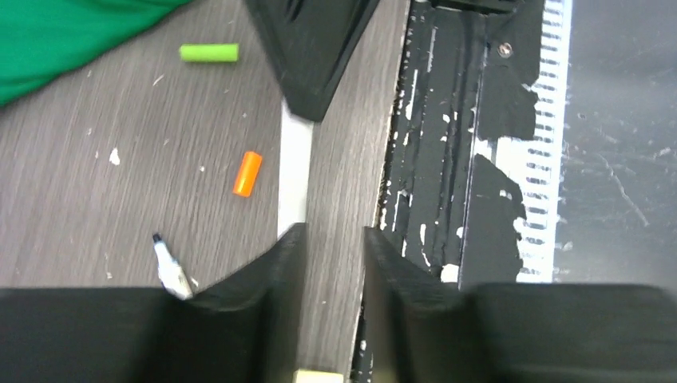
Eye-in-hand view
Tell me if the tool tip is pointed at the lime green cap near <195, 52> with no more than 4 cm of miss. Write 1 for yes and 0 for no.
0
How far in the gripper's pointing direction does the lime green cap near <195, 52> lie beyond the fingertips in cm? Leave out the unit.
15.3
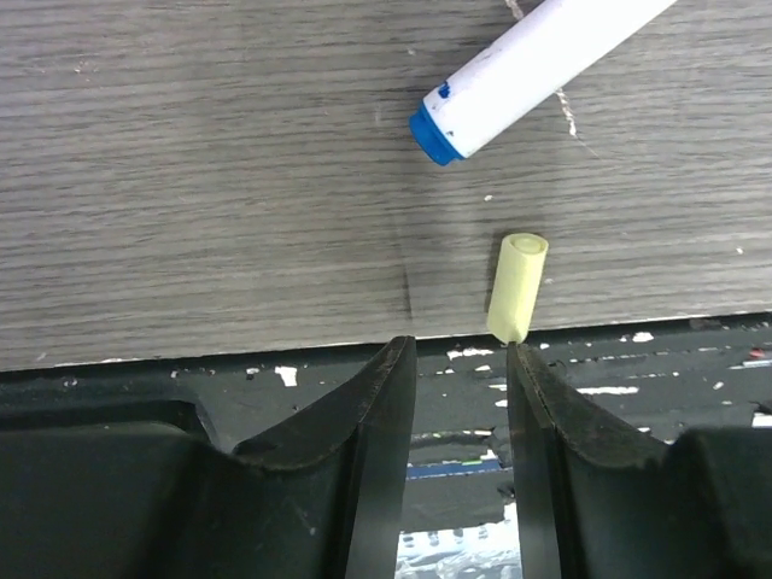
Tell me if the tool tip is pointed at the blue cap near <434, 145> with no more than 3 cm of miss. Write 1 for yes and 0 for no.
0
How far in the gripper's pointing direction does the blue cap near <434, 145> lie beyond the fingertips in cm? Leave out the unit.
1.1
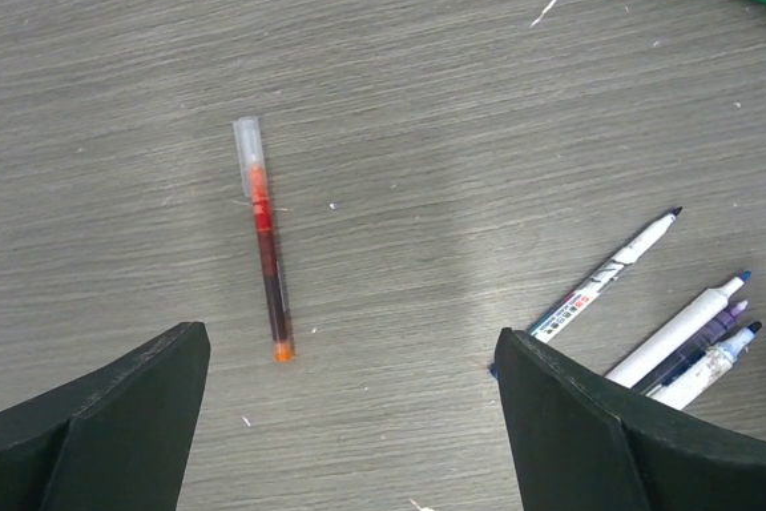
How far in the gripper's pointing direction does the purple pen near <692, 349> lie beyond the fingertips in cm? Leave out the unit.
8.3
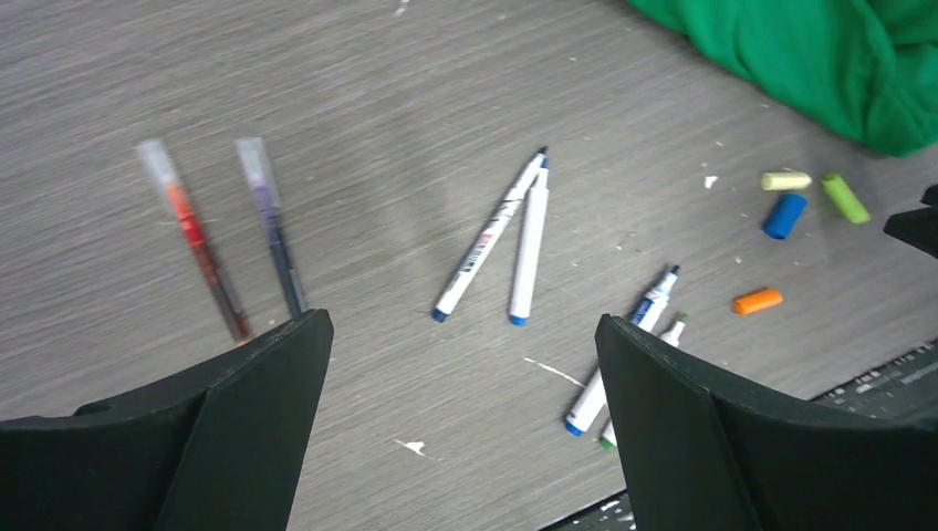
How far in the gripper's pointing direction does the orange cap near <760, 299> lie beyond the fingertips in cm? Leave out the unit.
12.3
